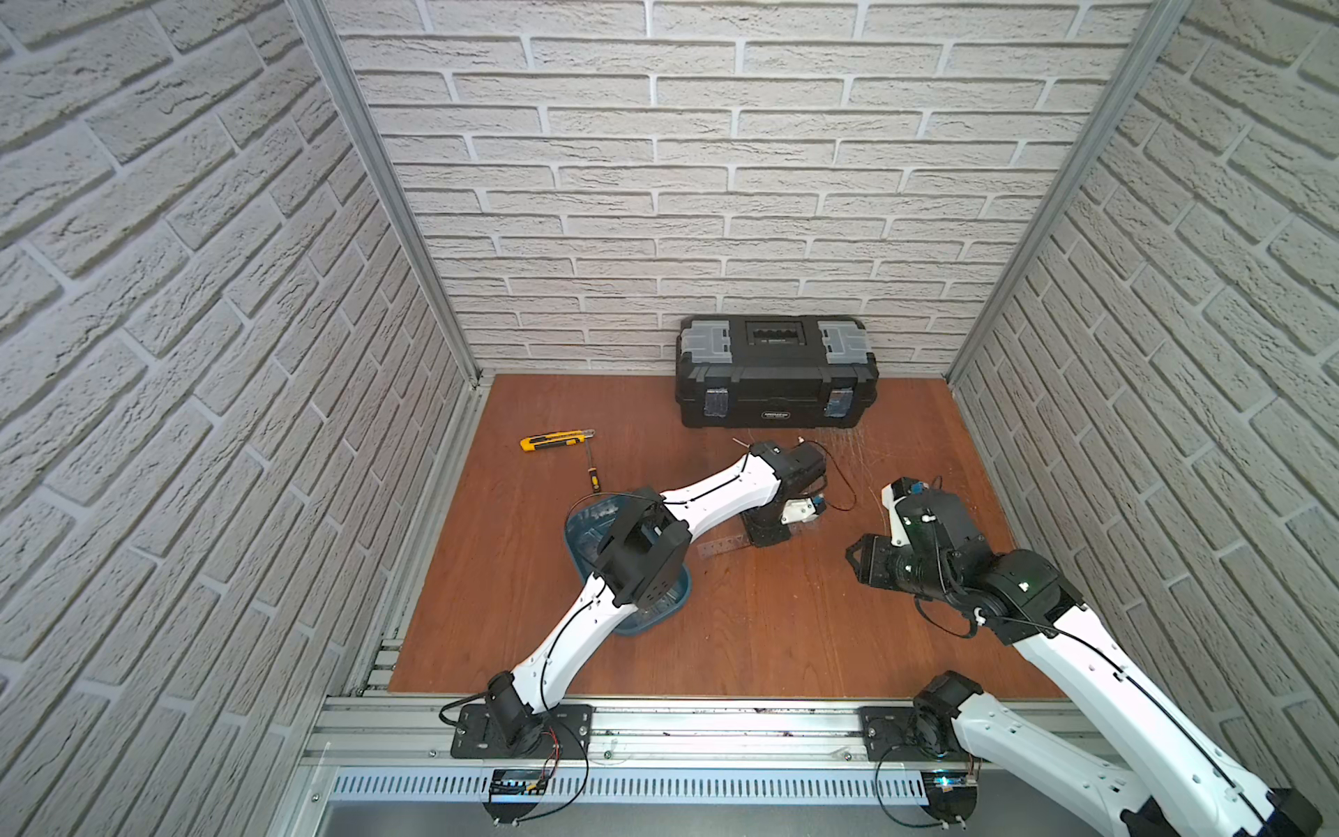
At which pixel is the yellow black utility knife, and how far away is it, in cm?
(560, 437), 111.1 cm
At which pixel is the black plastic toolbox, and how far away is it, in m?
(768, 370), 0.995 m
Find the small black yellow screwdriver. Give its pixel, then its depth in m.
(595, 481), 1.022 m
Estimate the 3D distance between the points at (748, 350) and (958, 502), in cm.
57.3
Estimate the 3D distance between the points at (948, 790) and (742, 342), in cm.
80.9
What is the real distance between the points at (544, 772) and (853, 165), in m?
1.08
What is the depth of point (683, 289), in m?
1.09
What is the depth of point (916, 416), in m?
1.17
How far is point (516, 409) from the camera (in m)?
1.17
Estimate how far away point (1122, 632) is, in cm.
78.8
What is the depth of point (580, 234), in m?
0.99
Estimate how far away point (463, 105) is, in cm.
81.5
